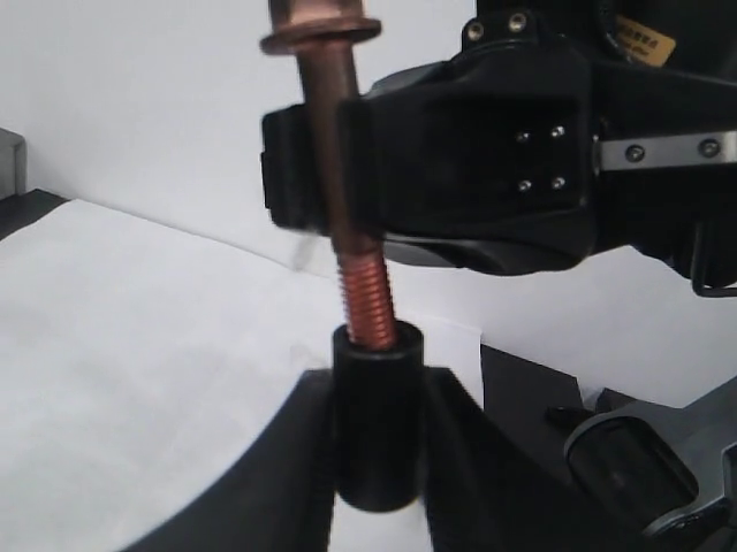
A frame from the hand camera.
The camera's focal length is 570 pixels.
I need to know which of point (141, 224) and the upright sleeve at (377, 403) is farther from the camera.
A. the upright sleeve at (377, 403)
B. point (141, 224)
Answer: B.
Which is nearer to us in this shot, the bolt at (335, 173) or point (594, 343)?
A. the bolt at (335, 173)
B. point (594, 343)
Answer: A.
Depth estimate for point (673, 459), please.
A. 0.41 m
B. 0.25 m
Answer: A.
